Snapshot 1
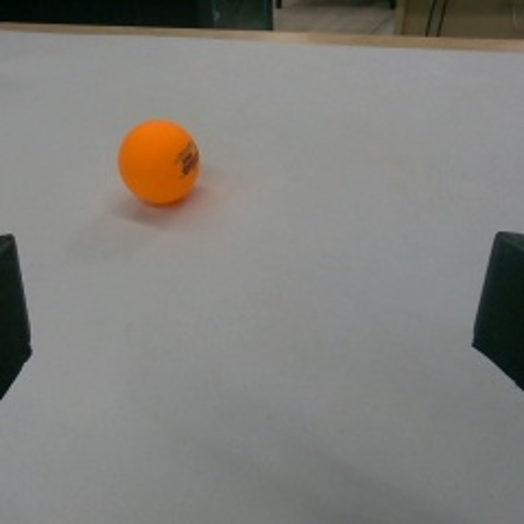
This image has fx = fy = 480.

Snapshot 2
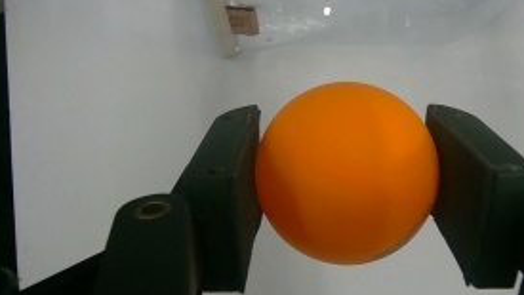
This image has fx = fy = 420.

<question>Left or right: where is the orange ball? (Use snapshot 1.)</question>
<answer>left</answer>
